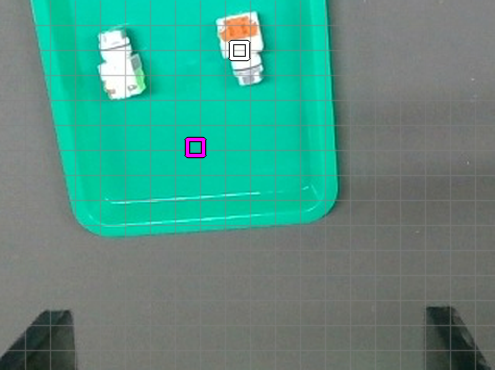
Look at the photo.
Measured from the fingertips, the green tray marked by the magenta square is 44 cm away.
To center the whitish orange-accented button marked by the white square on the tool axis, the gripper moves 4 cm left and 9 cm up.
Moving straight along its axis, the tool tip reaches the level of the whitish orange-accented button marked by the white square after 39 cm.
